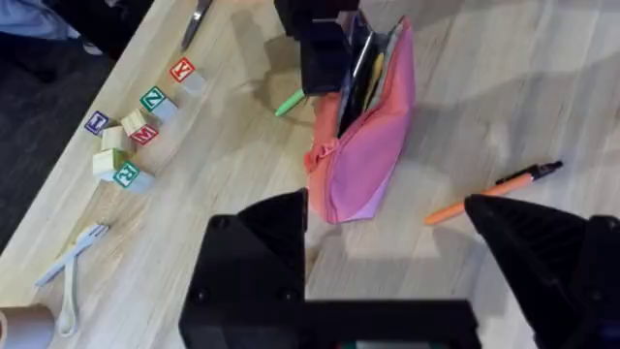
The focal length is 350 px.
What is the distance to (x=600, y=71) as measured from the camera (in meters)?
0.384

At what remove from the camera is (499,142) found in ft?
1.256

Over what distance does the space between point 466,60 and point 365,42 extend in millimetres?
126

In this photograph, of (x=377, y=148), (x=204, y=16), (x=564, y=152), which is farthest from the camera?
(x=204, y=16)

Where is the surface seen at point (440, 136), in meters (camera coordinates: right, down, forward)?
(0.150, -0.048, 0.399)

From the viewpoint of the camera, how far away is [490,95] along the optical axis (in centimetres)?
40.1

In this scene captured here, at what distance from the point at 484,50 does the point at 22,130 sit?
2034 millimetres

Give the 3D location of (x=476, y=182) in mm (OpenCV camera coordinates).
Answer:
(180, 4, 375)

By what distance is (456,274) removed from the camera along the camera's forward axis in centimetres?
35.3

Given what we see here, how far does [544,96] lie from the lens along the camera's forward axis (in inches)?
15.27

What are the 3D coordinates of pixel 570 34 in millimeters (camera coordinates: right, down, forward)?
(300, -165, 403)

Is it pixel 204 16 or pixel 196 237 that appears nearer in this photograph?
pixel 196 237

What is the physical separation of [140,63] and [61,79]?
1.568m

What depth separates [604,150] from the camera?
35.9 centimetres

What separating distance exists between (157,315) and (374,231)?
26.6 centimetres

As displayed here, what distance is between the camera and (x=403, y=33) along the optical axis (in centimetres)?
35.9

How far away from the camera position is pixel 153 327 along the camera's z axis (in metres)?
0.404

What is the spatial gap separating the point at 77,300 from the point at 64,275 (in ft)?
0.128

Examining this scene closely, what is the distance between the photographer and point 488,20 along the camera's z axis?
42.9cm

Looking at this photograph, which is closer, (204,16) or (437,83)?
(437,83)

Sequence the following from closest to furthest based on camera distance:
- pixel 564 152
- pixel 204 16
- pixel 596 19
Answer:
1. pixel 564 152
2. pixel 596 19
3. pixel 204 16

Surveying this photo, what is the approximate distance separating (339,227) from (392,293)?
87mm

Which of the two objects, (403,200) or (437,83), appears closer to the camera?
(403,200)
